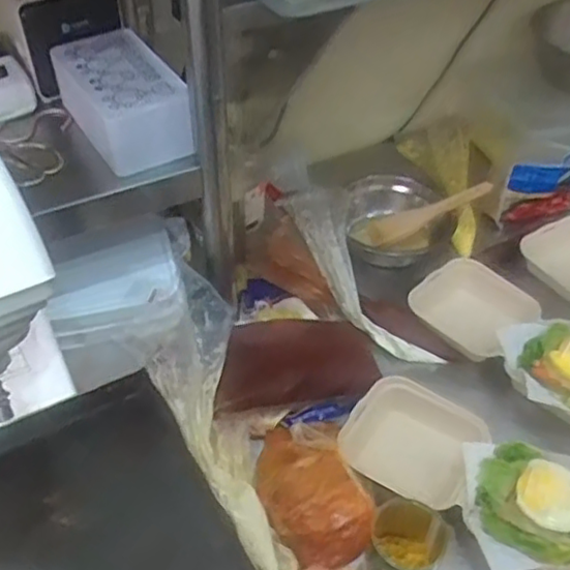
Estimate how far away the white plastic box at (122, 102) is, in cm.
75.9
